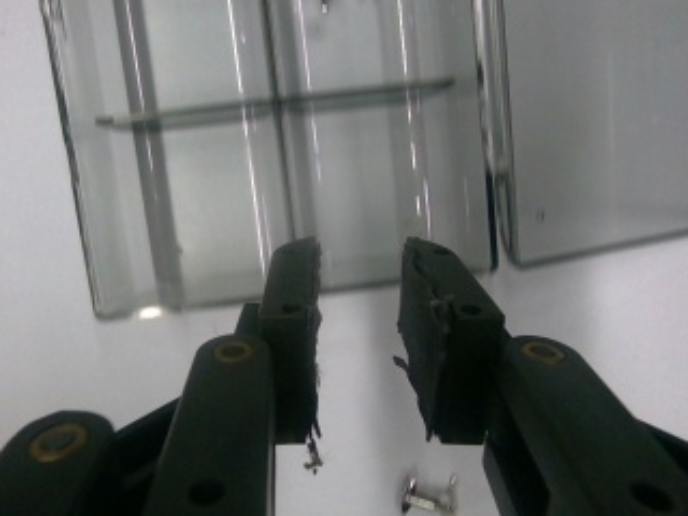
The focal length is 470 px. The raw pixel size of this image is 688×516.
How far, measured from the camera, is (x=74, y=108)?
166mm

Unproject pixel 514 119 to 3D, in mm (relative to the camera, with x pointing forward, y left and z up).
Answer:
(180, -64, 52)

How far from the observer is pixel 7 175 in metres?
0.17

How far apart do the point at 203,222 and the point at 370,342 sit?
0.267ft

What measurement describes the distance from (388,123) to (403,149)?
0.037 ft

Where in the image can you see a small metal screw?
(422, 502)

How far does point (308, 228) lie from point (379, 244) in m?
0.03

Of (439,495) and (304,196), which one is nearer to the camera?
(304,196)

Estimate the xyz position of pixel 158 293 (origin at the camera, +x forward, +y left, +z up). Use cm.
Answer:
(17.8, 7.3, -1.4)

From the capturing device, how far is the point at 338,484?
19.6 cm

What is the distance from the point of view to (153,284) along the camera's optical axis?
0.580 feet

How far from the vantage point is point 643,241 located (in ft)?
0.64

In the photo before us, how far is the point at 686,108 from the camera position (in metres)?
0.19

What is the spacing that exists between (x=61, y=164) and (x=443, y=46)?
150 millimetres

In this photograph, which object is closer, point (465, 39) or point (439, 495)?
point (465, 39)

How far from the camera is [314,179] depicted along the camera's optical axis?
0.18 m

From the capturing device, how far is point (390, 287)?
0.19m
